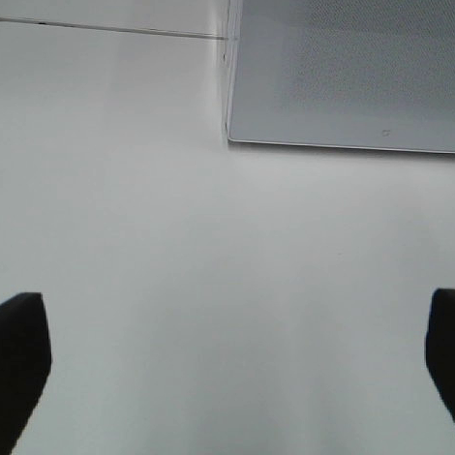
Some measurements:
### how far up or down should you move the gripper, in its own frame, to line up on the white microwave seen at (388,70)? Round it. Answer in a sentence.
In the eye-in-hand camera, the up/down gap between the gripper's aim and the white microwave seen at (388,70) is 3 cm up.

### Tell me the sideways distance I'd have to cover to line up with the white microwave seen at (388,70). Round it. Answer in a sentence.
The left/right gap between the gripper fingers and the white microwave seen at (388,70) measures 15 cm right.

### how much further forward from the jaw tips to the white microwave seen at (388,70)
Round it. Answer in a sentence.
Only counting the approach direction, the white microwave seen at (388,70) is forward of the fingertip plane by 37 cm.

